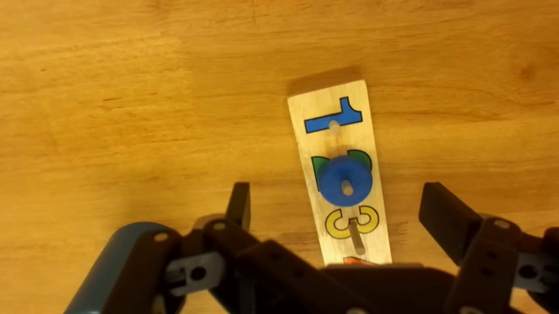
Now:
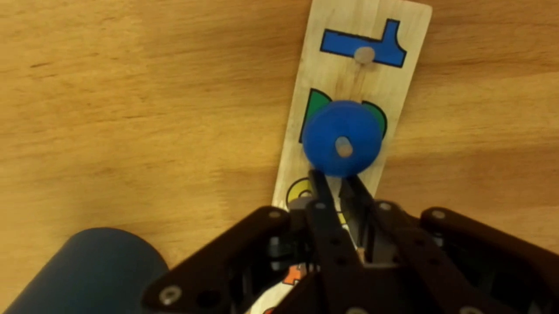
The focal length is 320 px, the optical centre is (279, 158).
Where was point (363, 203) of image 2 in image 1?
on the gripper
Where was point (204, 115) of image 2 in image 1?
[232, 140]
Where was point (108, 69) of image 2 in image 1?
[163, 104]
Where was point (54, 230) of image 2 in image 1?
[106, 223]
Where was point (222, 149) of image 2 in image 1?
[244, 166]
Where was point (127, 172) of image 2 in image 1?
[170, 180]
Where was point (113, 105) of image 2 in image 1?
[164, 130]
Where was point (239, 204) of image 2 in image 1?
[254, 207]
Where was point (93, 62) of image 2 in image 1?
[152, 99]
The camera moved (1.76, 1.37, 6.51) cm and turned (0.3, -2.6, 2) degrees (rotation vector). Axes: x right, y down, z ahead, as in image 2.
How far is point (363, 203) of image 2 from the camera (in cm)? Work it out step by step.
Same point in image 1: it moves with the camera, so can't triangulate
Depth ≈ 13.6 cm
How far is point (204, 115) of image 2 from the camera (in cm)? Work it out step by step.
Same point in image 1: (232, 140)
Lens distortion: small
Corrected for the turn = (232, 140) rotated by (-0.3, 2.6, -2) degrees = (246, 143)
Disparity in x = 246 − 204 = 42 px
Pixels from centre = 246 − 279 = -33 px
Depth = (focal length × move right − pixels from centre × move ahead) / disparity = (320 × 1.76 − (-33) × 6.51) / 42 = (563.2 − (-214.83)) / 42 = 778.03 / 42 = 18.5 cm
